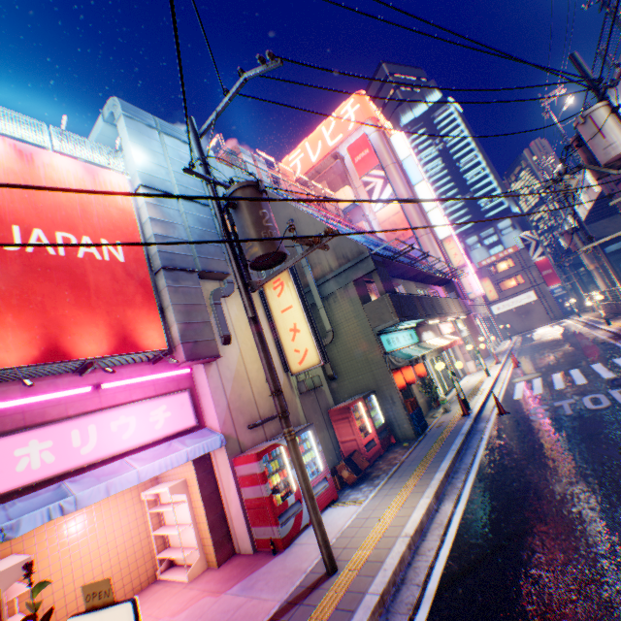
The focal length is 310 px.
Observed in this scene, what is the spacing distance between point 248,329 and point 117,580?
262 inches

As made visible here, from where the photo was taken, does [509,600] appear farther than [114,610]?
Yes

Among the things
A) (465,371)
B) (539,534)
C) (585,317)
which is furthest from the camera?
(585,317)

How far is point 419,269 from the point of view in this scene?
60.1 feet

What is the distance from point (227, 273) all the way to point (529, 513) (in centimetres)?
886

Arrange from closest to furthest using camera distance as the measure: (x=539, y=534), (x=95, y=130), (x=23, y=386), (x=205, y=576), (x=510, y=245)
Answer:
(x=539, y=534) < (x=23, y=386) < (x=205, y=576) < (x=95, y=130) < (x=510, y=245)

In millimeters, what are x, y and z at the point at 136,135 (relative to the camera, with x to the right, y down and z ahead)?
(-5035, -5063, 8977)

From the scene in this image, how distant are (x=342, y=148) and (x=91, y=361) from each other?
38.5m

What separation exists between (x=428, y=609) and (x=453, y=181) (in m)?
90.9

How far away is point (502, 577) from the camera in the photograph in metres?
4.23

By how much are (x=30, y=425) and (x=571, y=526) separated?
29.8 ft

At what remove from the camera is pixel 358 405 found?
11.4m

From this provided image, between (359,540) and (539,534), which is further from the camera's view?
(359,540)

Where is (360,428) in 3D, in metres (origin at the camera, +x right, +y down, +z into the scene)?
(1.77, 4.18, 11.02)

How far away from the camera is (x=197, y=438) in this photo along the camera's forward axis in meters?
7.43

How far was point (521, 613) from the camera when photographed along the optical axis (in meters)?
3.64

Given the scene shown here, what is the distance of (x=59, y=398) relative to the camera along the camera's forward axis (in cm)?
603

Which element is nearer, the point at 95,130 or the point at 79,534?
the point at 79,534

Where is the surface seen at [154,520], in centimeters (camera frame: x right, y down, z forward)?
(-403, 544, 804)

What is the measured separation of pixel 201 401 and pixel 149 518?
3.15 meters

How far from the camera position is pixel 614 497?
499 centimetres

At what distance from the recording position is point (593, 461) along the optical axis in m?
6.22

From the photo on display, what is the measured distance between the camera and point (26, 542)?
6.26 m
